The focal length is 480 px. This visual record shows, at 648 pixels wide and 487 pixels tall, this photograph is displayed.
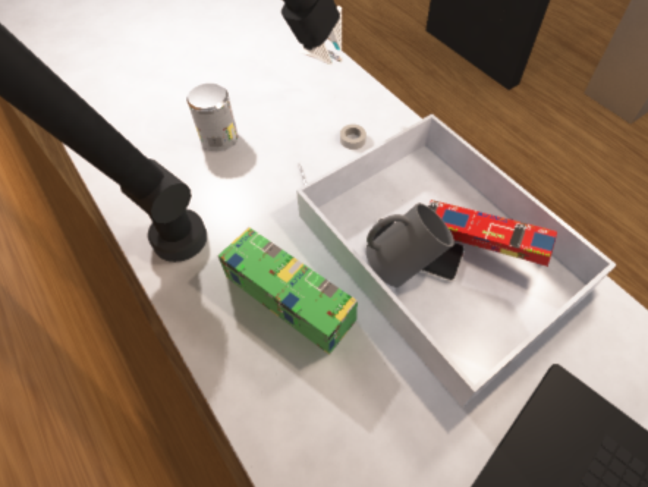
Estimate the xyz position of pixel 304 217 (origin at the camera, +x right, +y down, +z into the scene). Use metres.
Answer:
(-0.033, -0.045, 0.826)

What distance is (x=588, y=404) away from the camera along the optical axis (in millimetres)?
649

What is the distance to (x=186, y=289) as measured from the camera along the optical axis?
30.65 inches

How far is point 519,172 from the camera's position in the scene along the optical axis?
6.626 feet

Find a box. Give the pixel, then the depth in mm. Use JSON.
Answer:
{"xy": [289, 289], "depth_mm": 694}

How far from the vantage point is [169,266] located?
80.2cm

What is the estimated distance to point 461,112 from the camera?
2.228m

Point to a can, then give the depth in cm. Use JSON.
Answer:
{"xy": [213, 116], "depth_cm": 85.6}

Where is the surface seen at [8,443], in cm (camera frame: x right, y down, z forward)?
(-19.7, 12.4, 32.9)

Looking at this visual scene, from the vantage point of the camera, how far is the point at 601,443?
0.621 metres

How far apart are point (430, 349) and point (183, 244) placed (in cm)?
41.0

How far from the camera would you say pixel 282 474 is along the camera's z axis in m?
0.635

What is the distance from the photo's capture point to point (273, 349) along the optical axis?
0.721 metres

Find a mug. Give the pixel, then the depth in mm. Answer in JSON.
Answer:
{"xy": [406, 244], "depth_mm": 679}

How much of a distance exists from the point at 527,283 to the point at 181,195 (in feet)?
1.794

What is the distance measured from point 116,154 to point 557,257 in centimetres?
67.3

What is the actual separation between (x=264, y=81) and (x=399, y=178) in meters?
0.389
